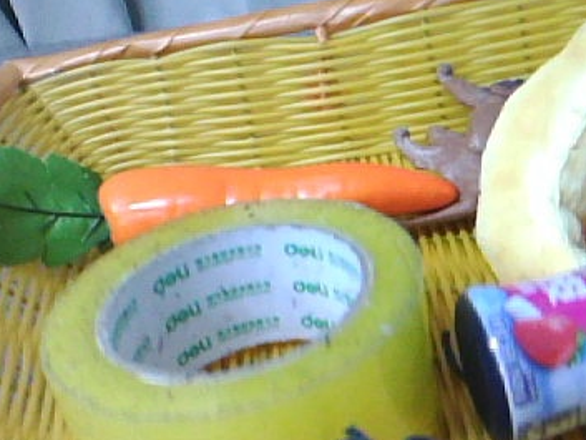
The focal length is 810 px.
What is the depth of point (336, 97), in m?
0.39
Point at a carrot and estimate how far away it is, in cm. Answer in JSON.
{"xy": [140, 200], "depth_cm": 32.4}
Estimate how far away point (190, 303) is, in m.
0.28
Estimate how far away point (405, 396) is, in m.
0.22
